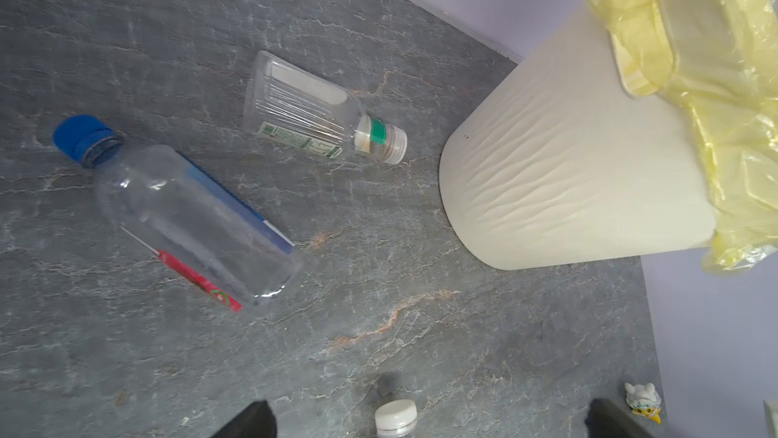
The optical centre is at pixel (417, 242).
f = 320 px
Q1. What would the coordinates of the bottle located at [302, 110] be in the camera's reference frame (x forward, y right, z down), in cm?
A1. [28.8, -11.1, -11.2]

